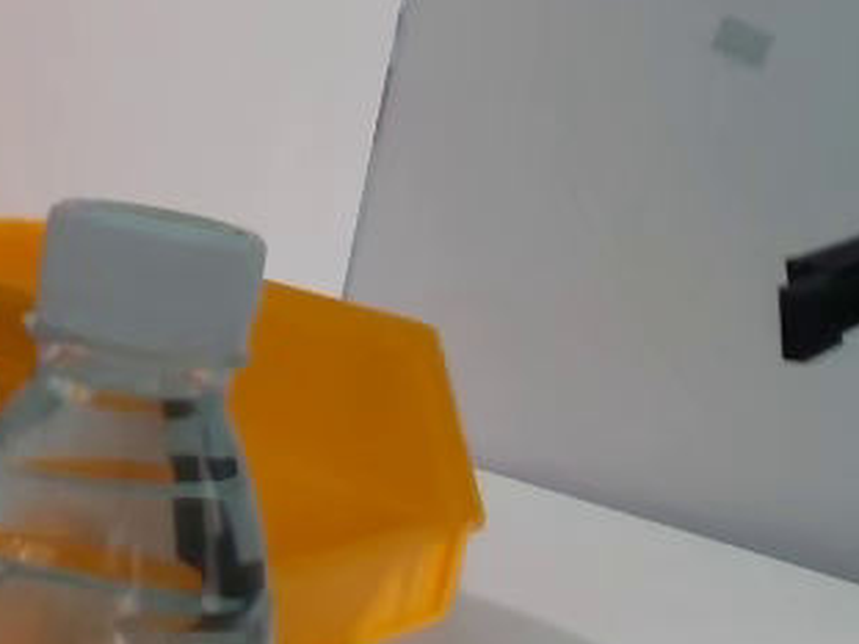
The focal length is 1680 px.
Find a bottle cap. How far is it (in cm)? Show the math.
Position in the image: (142, 280)
Endpoints: (43, 265), (259, 298)
Span in the image = √((259 - 43)² + (298 - 265)²) = 219 px
Actual span ≈ 3.0 cm
Distance = focal length × actual span / span in the image = 1680 × 3.0 / 219 = 23.0 cm
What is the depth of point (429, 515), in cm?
56.7
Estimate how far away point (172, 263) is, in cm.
23.4
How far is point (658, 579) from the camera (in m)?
0.783
